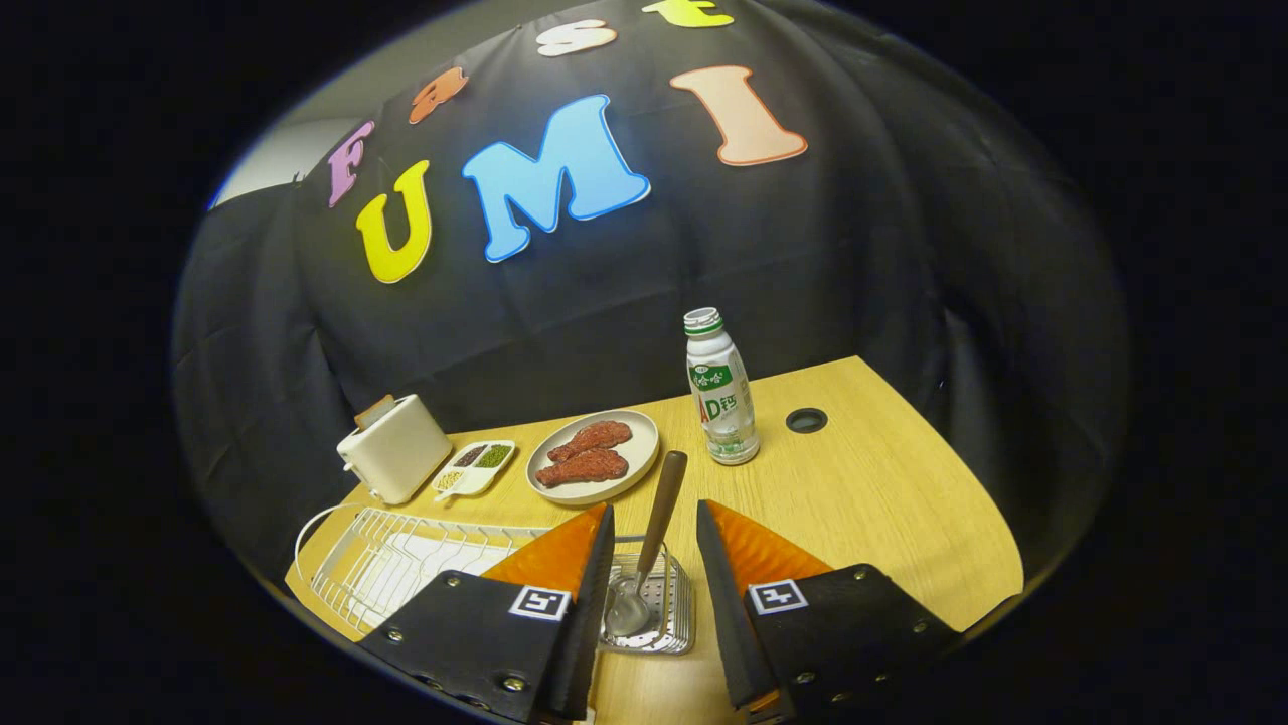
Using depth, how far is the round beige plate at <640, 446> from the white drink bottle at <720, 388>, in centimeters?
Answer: 19
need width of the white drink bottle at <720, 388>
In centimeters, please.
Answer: 6
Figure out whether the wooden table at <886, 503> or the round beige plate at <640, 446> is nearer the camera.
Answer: wooden table
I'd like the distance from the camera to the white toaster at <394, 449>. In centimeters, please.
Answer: 47
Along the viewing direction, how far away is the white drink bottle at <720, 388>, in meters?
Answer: 0.31
